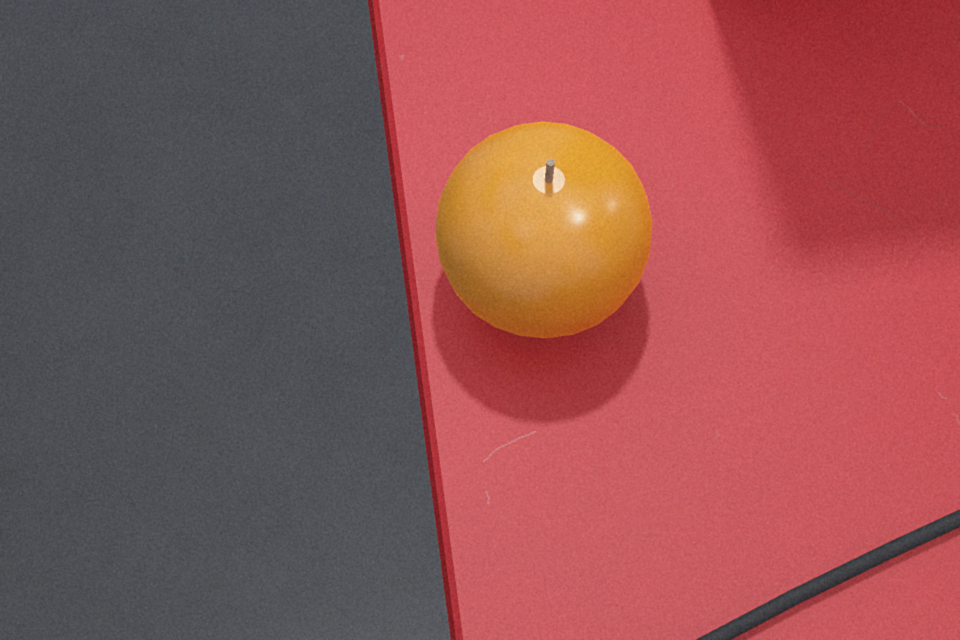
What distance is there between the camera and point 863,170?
0.857 m

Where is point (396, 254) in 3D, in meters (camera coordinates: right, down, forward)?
(-0.054, -0.042, 1.716)

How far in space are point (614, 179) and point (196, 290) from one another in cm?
93.8

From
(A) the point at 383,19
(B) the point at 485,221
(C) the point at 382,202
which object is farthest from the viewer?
(C) the point at 382,202

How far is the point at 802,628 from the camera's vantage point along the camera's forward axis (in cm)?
78.5

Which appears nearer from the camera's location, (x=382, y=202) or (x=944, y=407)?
(x=944, y=407)

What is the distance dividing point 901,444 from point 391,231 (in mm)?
934

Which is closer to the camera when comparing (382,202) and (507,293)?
(507,293)

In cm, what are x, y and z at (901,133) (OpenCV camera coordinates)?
(13.6, -6.0, 86.4)

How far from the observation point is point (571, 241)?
77.8 cm

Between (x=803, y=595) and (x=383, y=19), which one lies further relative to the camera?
(x=383, y=19)

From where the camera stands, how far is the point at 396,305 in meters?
1.700

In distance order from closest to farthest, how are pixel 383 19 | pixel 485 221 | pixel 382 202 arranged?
1. pixel 485 221
2. pixel 383 19
3. pixel 382 202

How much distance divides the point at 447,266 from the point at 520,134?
45 mm

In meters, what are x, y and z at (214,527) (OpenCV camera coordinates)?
(-0.162, 0.126, 1.627)

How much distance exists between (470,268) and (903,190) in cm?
15.5

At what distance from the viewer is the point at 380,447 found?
5.427 ft

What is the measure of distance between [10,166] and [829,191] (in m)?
0.980

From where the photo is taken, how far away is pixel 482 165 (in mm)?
790

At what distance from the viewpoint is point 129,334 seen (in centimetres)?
168.5

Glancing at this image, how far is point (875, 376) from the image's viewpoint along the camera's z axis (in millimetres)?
823

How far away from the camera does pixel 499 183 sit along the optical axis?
0.784m

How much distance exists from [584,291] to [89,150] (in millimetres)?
1007
